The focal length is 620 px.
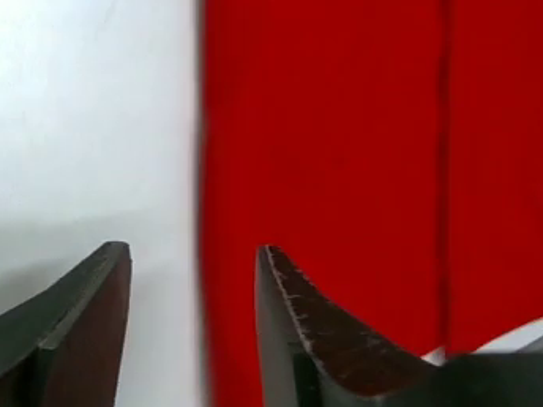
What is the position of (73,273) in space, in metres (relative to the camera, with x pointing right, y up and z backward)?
(-0.038, -0.014, -0.117)

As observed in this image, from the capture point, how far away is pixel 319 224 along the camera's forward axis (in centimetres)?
24.2

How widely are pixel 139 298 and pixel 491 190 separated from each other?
0.20 meters

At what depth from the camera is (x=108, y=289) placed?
12.6 cm

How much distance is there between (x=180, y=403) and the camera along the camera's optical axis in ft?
0.70

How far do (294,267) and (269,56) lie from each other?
0.346 ft

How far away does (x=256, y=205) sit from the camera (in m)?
0.22

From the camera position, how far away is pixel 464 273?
0.31 m

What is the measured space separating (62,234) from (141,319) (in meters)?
0.04

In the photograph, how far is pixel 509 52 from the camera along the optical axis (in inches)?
12.03

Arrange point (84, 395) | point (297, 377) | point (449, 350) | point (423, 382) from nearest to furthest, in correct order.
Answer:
point (423, 382)
point (297, 377)
point (84, 395)
point (449, 350)

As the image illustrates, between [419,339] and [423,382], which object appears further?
[419,339]

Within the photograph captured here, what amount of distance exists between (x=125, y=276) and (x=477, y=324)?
0.23m

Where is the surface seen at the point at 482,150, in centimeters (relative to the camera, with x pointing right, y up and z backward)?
(10.0, 2.5, -30.5)

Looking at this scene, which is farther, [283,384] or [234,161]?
[234,161]

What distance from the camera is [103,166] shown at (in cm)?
18.0

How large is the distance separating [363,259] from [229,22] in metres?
0.12

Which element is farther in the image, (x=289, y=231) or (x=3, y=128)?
(x=289, y=231)

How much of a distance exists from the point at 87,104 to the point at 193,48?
4.0 centimetres

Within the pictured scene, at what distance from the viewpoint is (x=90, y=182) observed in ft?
0.58

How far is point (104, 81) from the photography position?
0.17 metres

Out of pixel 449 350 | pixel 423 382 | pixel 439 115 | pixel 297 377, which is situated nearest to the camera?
pixel 423 382

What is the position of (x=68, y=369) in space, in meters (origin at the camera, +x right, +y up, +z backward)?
(-0.031, -0.026, -0.094)
